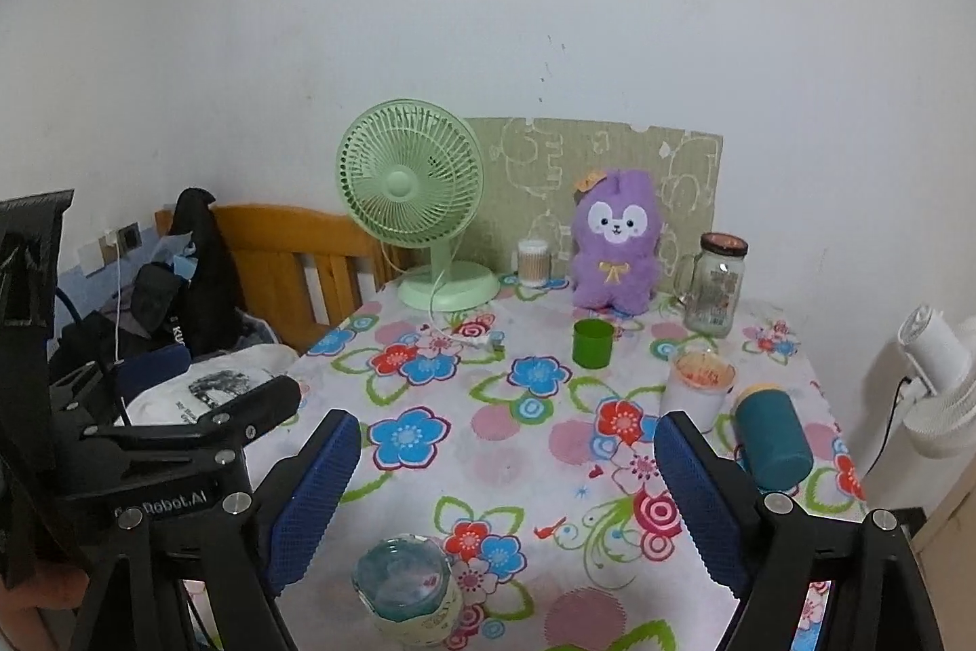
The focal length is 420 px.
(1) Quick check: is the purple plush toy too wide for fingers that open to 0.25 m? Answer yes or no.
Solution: no
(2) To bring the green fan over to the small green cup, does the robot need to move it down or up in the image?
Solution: down
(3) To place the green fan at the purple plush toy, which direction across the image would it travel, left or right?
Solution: right
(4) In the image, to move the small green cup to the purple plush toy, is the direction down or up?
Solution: up
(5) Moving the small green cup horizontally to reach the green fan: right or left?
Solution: left
